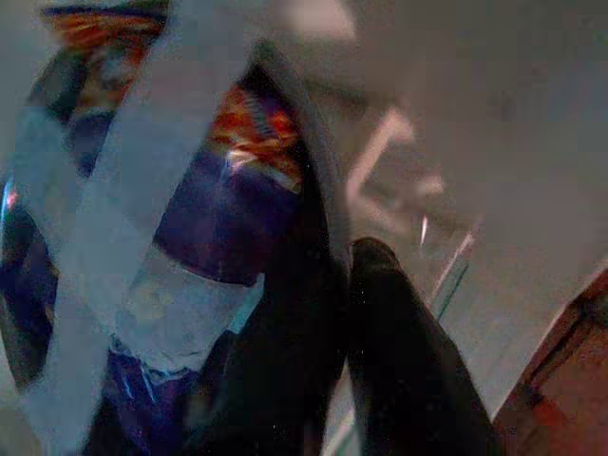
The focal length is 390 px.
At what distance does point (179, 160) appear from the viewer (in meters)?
0.097

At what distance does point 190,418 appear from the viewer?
11.1cm

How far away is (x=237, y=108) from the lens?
94 mm

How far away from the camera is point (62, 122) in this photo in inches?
4.52

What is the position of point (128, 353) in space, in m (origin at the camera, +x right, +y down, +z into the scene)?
(-0.052, 0.038, 0.113)

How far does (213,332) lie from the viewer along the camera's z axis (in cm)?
10.6

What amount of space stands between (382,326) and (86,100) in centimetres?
10.3

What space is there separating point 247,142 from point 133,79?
0.122 ft

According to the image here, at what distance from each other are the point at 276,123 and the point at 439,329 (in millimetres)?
60

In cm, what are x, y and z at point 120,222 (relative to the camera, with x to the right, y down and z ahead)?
(-5.0, 0.0, 10.5)

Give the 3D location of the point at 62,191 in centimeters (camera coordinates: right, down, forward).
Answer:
(-7.4, -1.0, 11.7)

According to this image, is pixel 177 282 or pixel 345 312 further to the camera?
pixel 177 282

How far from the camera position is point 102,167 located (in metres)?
0.106

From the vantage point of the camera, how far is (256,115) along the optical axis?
0.095 meters

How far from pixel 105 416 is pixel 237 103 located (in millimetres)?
103

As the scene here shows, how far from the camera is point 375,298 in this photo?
6.9 centimetres

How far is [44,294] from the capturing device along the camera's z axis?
13.2cm

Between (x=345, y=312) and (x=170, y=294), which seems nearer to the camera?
(x=345, y=312)

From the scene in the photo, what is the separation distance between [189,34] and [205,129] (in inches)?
0.97

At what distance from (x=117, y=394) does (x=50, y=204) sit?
0.062 m
